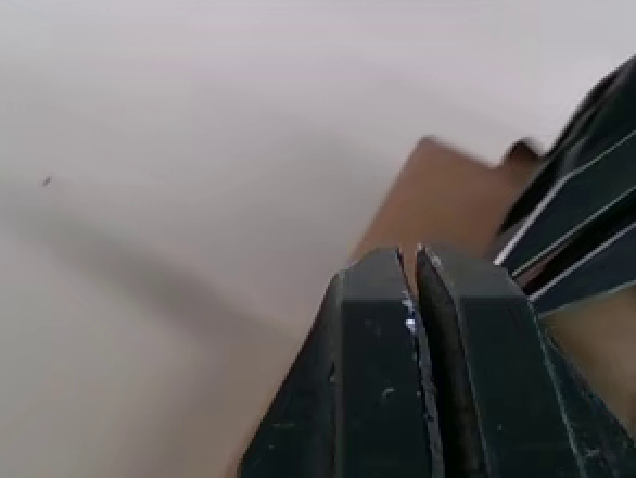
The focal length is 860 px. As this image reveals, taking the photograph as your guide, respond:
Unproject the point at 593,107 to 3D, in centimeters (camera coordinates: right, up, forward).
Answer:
(3.9, 1.8, 11.9)

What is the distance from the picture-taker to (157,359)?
17.0 cm

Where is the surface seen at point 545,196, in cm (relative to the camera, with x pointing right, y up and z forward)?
(2.9, 0.5, 10.7)

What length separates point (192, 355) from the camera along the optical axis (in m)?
0.17

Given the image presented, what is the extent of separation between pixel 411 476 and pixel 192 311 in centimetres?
12.5

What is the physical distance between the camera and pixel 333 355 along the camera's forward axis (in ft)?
0.23

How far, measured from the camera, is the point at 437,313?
0.08m

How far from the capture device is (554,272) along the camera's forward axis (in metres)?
0.10

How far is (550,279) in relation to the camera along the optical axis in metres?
0.10

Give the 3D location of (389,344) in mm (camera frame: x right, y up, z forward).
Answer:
(6, -9, 71)

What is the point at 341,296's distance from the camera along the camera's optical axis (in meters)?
0.08

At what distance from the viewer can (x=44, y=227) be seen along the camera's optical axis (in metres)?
0.18

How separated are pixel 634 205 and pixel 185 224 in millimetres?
113

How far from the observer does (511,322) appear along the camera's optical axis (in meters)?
0.07

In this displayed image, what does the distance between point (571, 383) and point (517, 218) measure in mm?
47
